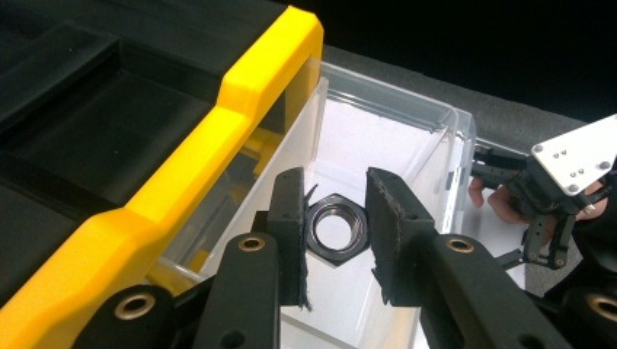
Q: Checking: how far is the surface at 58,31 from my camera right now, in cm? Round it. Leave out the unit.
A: 13
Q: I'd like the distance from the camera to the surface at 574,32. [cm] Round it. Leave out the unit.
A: 107
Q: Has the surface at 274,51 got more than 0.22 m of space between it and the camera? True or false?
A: false
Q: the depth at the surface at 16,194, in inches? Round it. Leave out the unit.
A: 3
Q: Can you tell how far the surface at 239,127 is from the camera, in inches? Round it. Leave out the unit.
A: 5
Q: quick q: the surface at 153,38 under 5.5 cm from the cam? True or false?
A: false
